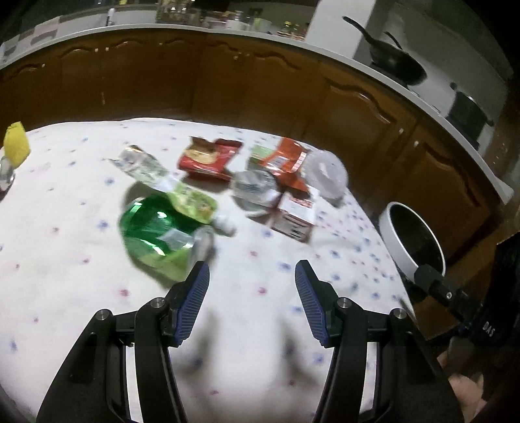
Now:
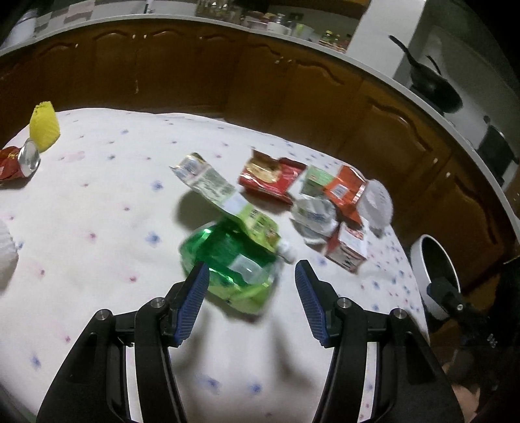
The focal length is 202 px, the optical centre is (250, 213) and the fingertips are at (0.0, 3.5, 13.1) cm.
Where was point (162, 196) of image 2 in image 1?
[113, 189]
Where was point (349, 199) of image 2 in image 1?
[288, 168]
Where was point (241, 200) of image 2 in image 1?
[174, 180]
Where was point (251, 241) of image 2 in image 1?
[182, 215]
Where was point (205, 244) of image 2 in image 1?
[135, 219]
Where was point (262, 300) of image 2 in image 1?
[184, 264]
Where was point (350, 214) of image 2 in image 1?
[293, 183]
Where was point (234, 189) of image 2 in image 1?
[167, 171]
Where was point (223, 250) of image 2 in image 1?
[154, 225]
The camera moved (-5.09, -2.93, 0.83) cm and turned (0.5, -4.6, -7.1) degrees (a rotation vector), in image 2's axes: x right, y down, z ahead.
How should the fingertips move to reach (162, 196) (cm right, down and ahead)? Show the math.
Match in image 1: (113, 189)
Lens distortion: too large to triangulate
Depth by eye ≈ 21.6 cm
Right of the camera ≈ -10.2 cm
Down from the camera ≈ -2.0 cm
Offset = (right, down, depth) - fingertips = (-10.2, -2.0, 21.6) - (0.0, 3.5, 13.1) = (-10.2, -5.5, 8.5) cm
Between the fingers? no
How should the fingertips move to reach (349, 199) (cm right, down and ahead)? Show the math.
Match in image 1: (288, 168)
Lens distortion: too large to triangulate
Depth by eye ≈ 23.2 cm
Right of the camera ≈ 12.5 cm
Down from the camera ≈ -1.8 cm
Offset = (right, down, depth) - fingertips = (12.5, -1.8, 23.2) - (0.0, 3.5, 13.1) = (12.5, -5.3, 10.1) cm
Between the fingers? no
